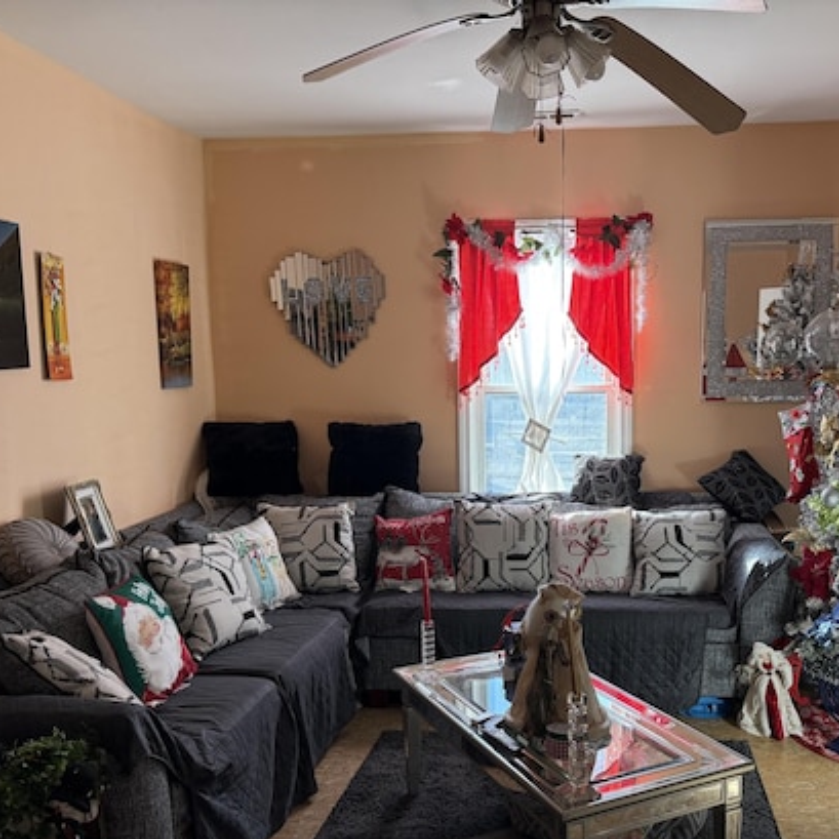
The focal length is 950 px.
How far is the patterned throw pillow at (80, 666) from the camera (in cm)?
251.2
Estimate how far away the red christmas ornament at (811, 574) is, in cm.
391.2
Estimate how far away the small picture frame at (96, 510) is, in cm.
367.8
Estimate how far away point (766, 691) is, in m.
3.81
